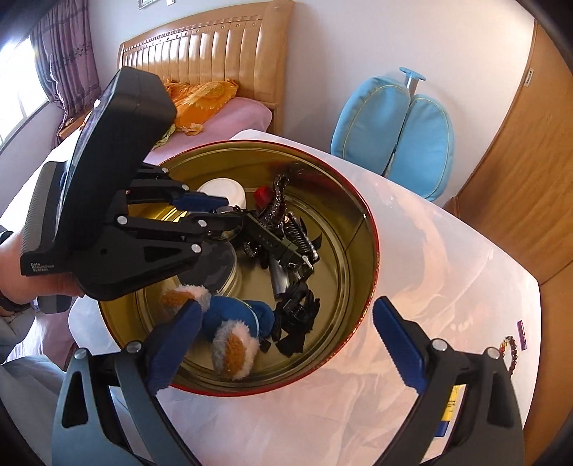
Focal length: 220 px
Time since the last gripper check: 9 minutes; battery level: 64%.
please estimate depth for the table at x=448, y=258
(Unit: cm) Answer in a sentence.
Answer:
It's roughly 26.9cm from the lens.
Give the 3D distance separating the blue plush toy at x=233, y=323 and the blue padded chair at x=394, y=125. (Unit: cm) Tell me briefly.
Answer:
Roughly 71.9cm in a straight line.
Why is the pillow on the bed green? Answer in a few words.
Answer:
It isn't green; it's orange.
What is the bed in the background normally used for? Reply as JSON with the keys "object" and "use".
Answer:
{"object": "bed", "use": "sleeping"}
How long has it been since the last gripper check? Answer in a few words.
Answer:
9 minutes
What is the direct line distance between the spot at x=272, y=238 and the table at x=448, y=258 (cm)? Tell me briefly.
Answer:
Best guess: 26.7cm.
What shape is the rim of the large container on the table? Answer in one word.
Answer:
Round
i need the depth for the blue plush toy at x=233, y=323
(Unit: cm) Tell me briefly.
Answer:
Looks like 13.5cm.
